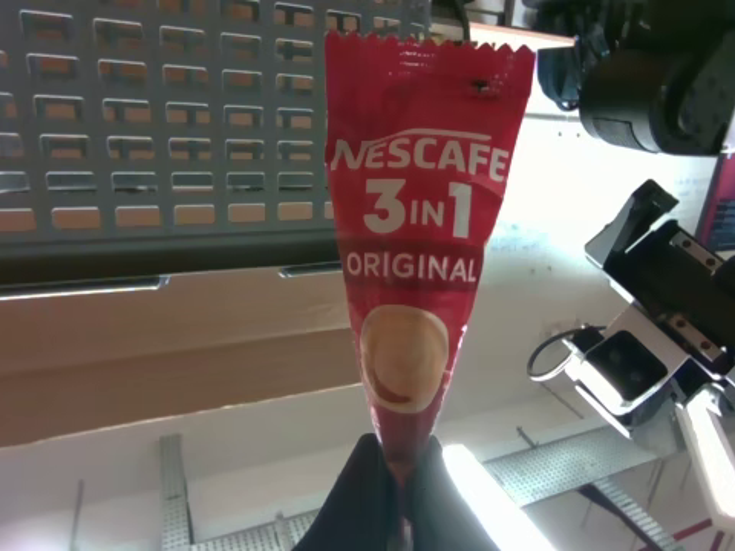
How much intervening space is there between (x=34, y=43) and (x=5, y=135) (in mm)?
56

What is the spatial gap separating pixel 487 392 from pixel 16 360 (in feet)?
8.91

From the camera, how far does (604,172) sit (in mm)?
2742

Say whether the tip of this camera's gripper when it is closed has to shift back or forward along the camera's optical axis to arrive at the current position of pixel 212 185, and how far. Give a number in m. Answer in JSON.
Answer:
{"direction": "forward", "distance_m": 0.260}

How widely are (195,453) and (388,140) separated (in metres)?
2.50

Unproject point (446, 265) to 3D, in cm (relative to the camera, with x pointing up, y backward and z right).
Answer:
(0.2, -7.9, 1.3)

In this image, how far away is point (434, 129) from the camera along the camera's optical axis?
0.08 metres

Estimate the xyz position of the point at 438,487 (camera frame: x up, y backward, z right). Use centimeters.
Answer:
(-3.0, -6.9, 1.0)

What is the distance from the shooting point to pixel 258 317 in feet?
2.84

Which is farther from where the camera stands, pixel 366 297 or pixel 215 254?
pixel 215 254

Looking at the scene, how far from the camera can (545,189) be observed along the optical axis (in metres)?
2.73

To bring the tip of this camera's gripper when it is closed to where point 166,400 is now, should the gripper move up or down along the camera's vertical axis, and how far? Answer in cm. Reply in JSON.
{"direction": "down", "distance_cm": 17.9}

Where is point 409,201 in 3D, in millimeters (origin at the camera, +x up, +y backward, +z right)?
(12, -79, 7)

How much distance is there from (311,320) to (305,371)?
112mm

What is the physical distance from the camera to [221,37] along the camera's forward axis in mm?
330

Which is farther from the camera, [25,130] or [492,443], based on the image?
[492,443]

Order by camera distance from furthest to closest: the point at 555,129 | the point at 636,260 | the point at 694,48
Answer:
the point at 555,129
the point at 636,260
the point at 694,48

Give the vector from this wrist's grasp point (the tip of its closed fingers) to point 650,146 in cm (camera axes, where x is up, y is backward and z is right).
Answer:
(11.4, -19.7, 16.8)

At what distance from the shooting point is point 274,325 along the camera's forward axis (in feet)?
2.89

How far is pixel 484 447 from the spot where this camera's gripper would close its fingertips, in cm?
300.6

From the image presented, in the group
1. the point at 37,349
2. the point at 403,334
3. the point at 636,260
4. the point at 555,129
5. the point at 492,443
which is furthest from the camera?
the point at 492,443

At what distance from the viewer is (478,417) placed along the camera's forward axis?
3051mm

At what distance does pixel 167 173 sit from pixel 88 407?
2.126ft

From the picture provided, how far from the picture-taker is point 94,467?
214.9 cm

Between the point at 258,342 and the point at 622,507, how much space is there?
2.13 metres

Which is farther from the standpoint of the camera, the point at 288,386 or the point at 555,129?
the point at 555,129

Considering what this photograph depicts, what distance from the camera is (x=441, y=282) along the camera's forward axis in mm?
79
